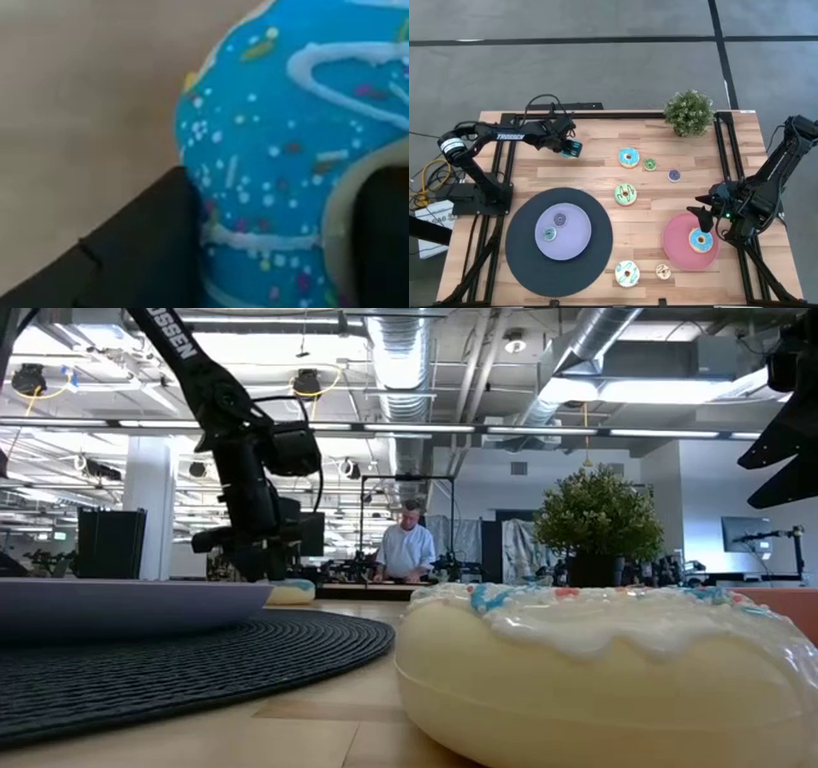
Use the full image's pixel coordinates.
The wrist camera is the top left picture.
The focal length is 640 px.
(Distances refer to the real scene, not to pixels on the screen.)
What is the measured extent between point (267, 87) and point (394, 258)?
0.028 meters

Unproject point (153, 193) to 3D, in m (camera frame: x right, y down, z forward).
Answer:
(-0.007, 0.005, 0.093)

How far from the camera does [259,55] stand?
0.290ft

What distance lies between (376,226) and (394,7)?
3.0 centimetres

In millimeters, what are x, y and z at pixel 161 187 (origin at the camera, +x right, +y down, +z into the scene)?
(-6, 5, 96)

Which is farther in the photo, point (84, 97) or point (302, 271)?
point (84, 97)

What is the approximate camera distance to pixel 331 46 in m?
0.085

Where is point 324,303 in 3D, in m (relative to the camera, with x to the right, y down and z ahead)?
(0.017, 0.021, 0.092)

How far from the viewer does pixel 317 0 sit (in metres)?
0.086

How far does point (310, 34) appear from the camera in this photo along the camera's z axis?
86 mm

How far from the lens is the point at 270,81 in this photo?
0.087 m

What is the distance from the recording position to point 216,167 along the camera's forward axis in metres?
0.091

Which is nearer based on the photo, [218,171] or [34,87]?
[218,171]

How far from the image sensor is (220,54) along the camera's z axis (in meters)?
0.094

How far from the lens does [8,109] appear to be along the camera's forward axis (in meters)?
0.122

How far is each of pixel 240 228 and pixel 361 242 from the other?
0.018 m

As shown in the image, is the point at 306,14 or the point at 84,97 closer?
the point at 306,14

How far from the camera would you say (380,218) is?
0.087 metres

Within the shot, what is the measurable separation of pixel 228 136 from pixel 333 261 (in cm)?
2.3

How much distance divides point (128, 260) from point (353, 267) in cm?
3.6

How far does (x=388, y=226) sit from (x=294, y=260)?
14 millimetres
